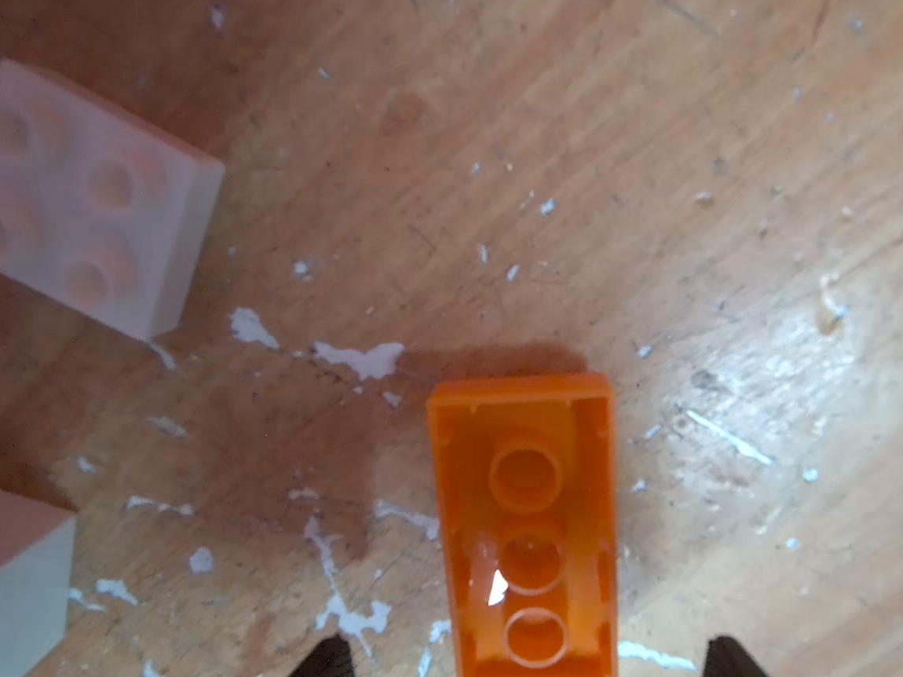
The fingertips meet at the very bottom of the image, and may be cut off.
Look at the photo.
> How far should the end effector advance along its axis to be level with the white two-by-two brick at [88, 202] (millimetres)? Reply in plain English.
Measured along the approach axis, the fingertips are short of the white two-by-two brick at [88, 202] by 24 millimetres.
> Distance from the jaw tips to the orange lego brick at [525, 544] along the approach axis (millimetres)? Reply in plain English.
Only counting the approach direction, the orange lego brick at [525, 544] is forward of the fingertip plane by 11 millimetres.
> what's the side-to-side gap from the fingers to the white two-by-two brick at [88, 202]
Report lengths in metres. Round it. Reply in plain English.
The lateral move that lines the hand up with the white two-by-two brick at [88, 202] is 0.07 metres to the left.
